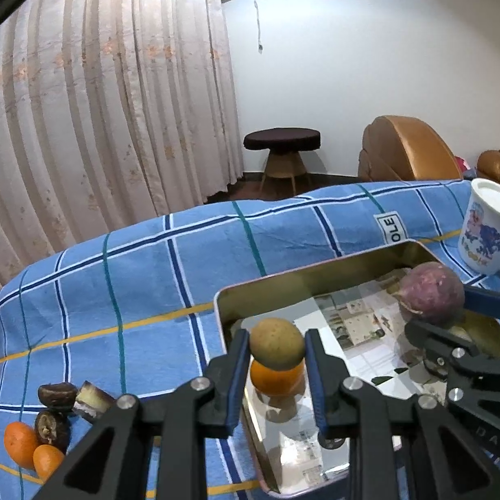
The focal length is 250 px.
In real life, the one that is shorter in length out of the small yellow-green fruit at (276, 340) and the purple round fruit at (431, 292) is the small yellow-green fruit.
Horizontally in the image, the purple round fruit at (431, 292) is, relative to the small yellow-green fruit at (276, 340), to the right.
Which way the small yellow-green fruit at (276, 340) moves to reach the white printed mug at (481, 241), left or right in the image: right.
